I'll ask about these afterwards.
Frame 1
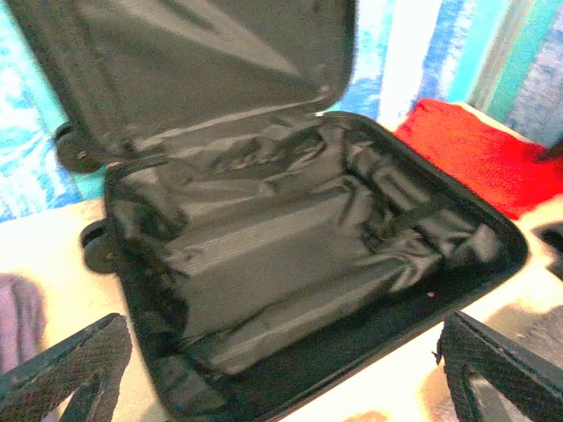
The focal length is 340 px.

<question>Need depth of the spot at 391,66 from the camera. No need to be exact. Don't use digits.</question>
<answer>Sixty-five centimetres.</answer>
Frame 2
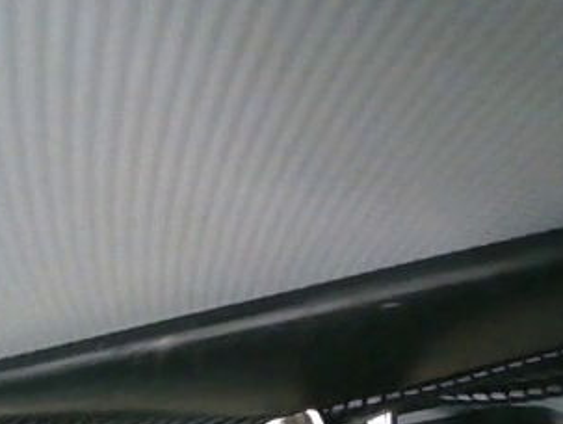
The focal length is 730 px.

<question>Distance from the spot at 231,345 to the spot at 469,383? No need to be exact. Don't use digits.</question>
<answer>Three centimetres.</answer>
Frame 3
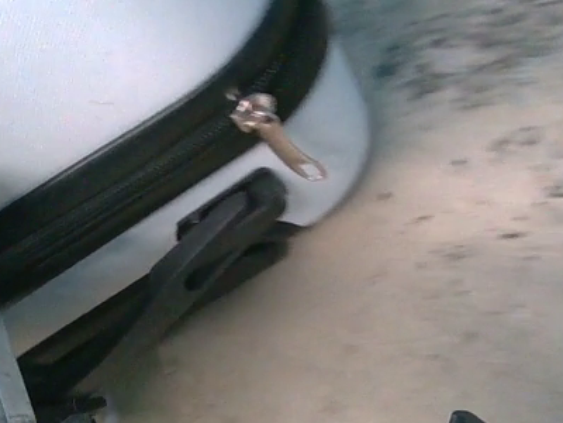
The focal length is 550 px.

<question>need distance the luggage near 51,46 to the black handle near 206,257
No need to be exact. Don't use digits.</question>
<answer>Nine centimetres.</answer>
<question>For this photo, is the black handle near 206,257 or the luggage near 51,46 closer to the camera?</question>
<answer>The luggage.</answer>
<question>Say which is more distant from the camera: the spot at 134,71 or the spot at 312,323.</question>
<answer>The spot at 312,323.</answer>
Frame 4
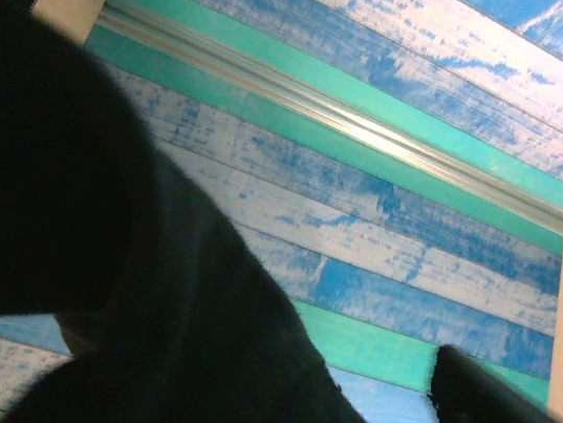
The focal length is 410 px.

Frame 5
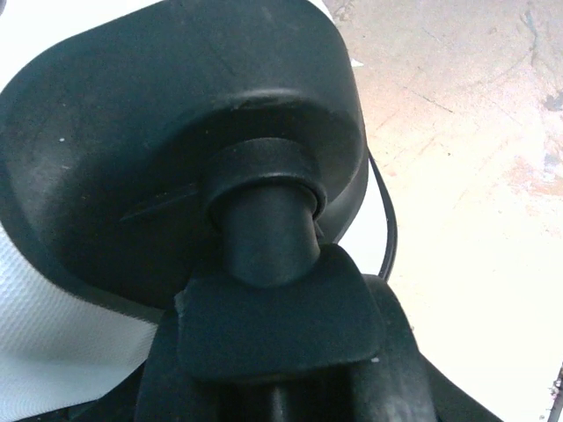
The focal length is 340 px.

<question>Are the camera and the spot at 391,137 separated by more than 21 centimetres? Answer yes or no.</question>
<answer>Yes.</answer>
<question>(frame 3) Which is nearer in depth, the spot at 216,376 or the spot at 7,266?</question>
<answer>The spot at 7,266.</answer>
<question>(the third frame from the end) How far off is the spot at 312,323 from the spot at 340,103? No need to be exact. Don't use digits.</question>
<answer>Ten centimetres.</answer>
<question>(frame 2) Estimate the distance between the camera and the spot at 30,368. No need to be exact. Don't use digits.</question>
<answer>Eight centimetres.</answer>
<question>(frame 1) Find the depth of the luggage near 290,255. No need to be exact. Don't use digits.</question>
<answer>Forty-two centimetres.</answer>
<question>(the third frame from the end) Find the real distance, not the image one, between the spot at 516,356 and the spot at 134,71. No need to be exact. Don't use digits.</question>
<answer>Seventeen centimetres.</answer>
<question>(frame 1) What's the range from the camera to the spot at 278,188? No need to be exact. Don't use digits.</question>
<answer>Fifty-two centimetres.</answer>
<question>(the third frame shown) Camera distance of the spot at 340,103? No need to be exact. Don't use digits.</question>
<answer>Twenty-three centimetres.</answer>
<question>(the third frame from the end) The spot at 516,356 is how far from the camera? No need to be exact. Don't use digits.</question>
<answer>Twenty-one centimetres.</answer>
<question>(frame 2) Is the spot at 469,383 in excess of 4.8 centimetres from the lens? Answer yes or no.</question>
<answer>Yes.</answer>
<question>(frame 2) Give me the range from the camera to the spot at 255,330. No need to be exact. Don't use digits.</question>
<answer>Seven centimetres.</answer>
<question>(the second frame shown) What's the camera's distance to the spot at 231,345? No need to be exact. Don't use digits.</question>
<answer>Seven centimetres.</answer>
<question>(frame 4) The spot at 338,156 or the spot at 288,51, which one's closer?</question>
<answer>The spot at 288,51.</answer>
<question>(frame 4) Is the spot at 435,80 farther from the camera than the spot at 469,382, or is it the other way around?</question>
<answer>The spot at 435,80.</answer>
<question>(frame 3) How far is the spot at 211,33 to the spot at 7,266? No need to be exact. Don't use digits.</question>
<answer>Eleven centimetres.</answer>
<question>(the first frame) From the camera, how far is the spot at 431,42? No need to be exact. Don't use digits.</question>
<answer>Sixty-five centimetres.</answer>
